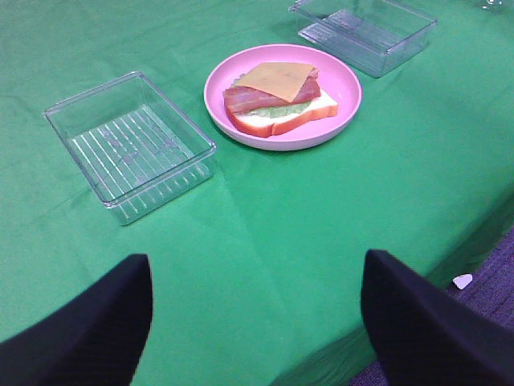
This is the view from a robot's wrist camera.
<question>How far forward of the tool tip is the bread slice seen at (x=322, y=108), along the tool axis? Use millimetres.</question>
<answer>Approximately 415 mm</answer>
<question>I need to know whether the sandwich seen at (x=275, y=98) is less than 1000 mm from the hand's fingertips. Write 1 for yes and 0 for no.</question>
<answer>1</answer>
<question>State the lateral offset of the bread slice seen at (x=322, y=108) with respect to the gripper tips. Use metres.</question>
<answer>Right 0.094 m</answer>
